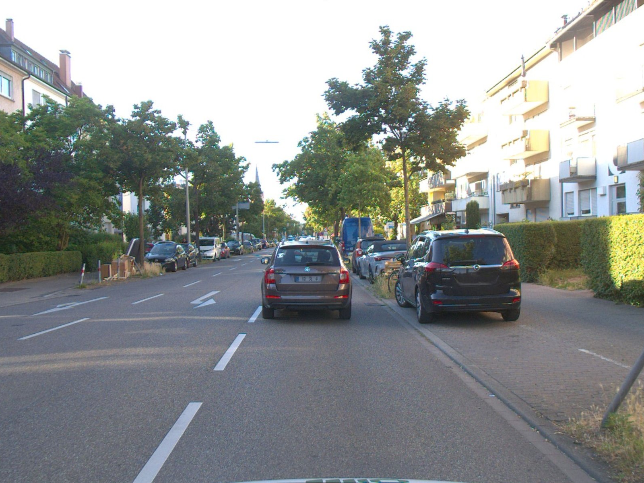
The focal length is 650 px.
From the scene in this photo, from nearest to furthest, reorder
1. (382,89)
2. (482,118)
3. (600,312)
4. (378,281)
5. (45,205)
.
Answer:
(600,312)
(382,89)
(378,281)
(45,205)
(482,118)

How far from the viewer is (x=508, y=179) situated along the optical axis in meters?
45.9

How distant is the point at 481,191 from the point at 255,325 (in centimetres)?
4454

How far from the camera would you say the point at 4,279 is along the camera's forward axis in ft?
79.0

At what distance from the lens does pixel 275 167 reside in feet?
166

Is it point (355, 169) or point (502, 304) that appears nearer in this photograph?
point (502, 304)

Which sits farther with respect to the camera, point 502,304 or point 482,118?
point 482,118

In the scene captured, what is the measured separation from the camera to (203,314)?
13.0m

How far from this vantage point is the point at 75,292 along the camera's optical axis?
22.3 metres

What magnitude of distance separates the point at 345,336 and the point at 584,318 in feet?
14.8

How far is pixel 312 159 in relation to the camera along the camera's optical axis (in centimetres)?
5051

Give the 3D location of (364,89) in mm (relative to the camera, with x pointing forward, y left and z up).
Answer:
(17917, -1177, 3997)

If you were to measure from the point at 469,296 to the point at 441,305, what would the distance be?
493 millimetres

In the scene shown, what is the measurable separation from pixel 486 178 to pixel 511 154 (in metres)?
10.8

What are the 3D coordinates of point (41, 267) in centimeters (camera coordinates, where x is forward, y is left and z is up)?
(2732, 1179, -105)

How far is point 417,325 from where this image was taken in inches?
452

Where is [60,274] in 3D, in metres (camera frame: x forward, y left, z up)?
(29.49, 11.84, -1.43)

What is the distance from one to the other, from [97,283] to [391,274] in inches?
544

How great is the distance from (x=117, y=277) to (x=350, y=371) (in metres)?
22.5

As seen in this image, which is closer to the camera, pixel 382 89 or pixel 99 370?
pixel 99 370

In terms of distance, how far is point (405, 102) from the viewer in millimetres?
17439

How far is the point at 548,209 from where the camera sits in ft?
128

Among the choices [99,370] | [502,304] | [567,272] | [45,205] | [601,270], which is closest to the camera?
[99,370]
